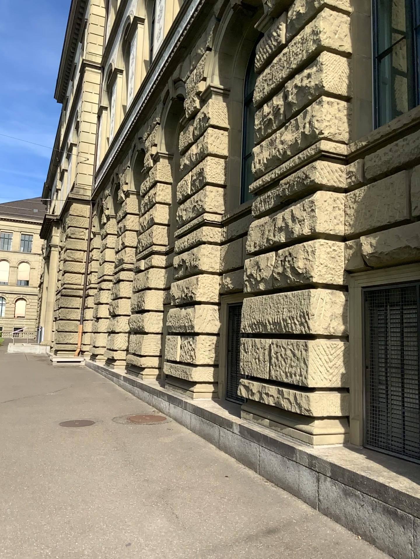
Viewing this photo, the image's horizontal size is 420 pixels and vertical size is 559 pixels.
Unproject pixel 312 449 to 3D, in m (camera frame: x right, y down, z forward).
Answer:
(0.94, 1.60, 4.23)

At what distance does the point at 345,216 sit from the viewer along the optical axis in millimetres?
4684

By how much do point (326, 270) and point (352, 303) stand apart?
44 centimetres

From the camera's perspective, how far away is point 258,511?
13.0ft

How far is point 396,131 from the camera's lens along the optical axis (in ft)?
14.1

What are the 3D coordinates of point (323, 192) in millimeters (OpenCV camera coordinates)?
(1176, -836, 4781)

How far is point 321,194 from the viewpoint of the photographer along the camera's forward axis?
188 inches

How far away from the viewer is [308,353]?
4.61m

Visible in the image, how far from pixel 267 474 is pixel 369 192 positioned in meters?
2.98

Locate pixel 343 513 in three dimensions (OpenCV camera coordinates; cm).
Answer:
(105, 189, 366)

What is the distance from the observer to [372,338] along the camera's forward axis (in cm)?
454

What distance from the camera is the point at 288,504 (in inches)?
161

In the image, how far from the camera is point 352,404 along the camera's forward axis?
454 centimetres

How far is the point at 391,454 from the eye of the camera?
13.8ft
